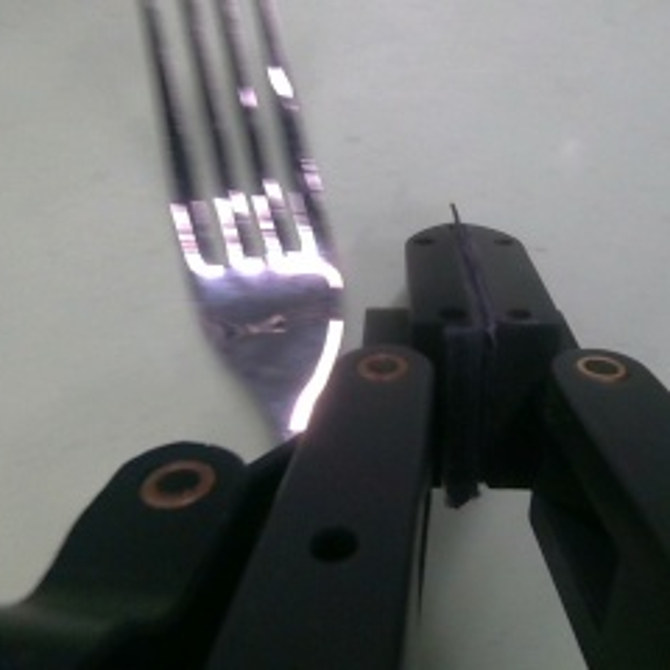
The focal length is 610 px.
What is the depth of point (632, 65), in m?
0.12
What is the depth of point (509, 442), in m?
0.08
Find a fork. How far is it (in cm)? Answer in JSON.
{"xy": [249, 221], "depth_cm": 10.4}
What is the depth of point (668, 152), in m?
0.12
